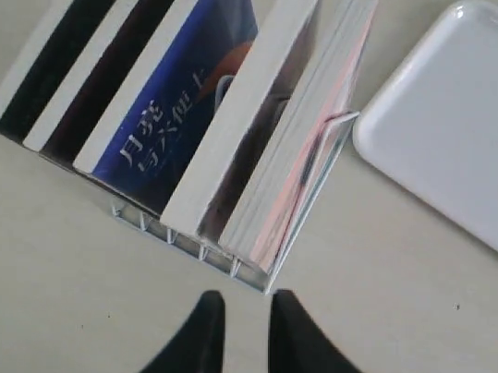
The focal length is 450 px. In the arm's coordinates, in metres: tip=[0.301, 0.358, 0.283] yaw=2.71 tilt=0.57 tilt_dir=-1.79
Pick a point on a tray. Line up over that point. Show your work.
Tray: pixel (475, 121)
Spot straight below the gripper: (287, 304)
Error right in the image ~ 0.171 m
Error up in the image ~ 0.167 m
Image right, in the arm's axes = (cos(yaw), sin(yaw)) = (cos(2.71), sin(2.71)) = (-0.908, 0.418)
Image up, in the arm's axes = (-sin(yaw), cos(yaw)) = (-0.418, -0.908)
Move = error right * image right + error up * image up = 0.171 * (-0.908, 0.418) + 0.167 * (-0.418, -0.908) = (-0.225, -0.080) m
Goal = tip + move = (0.301, 0.358) + (-0.225, -0.080) = (0.076, 0.278) m
Length of the move = sqrt((-0.225)**2 + (-0.080)**2) = 0.239 m
Already lined up (within 0.02 m)? 0.239 >= 0.02, so no
